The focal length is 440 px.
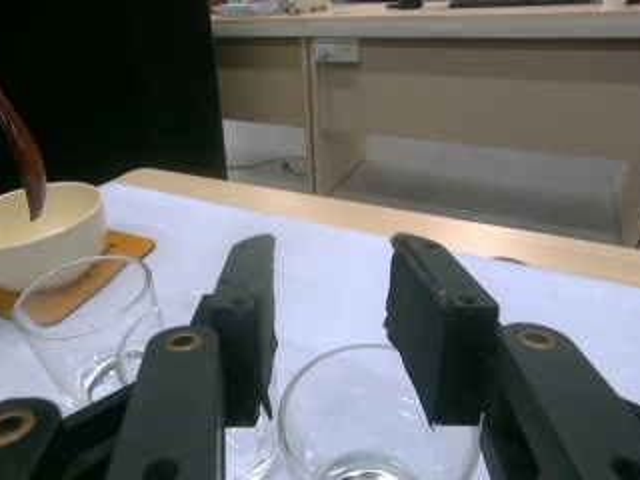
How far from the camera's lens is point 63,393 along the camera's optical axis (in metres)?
0.236

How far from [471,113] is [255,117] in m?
0.910

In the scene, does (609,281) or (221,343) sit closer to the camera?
(221,343)

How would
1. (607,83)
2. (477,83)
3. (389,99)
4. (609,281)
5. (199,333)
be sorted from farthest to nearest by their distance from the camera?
1. (389,99)
2. (477,83)
3. (607,83)
4. (609,281)
5. (199,333)

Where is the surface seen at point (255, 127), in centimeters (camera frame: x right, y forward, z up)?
(-44.7, 295.4, 77.3)

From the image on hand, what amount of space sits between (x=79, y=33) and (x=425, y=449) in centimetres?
127.9

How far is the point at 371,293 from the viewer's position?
360mm

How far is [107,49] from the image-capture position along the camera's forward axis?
3.843 feet

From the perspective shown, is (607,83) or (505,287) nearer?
(505,287)

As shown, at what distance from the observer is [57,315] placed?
0.821 feet

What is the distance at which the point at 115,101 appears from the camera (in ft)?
4.005

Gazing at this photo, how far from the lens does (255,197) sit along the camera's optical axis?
0.564 metres

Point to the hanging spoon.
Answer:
(9, 121)

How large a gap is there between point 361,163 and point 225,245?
198.6 centimetres

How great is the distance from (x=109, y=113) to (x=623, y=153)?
5.180 feet

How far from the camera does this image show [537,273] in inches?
14.81

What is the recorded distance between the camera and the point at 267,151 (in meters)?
2.556

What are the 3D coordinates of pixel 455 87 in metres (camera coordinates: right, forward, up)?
(0.457, 1.506, 0.521)
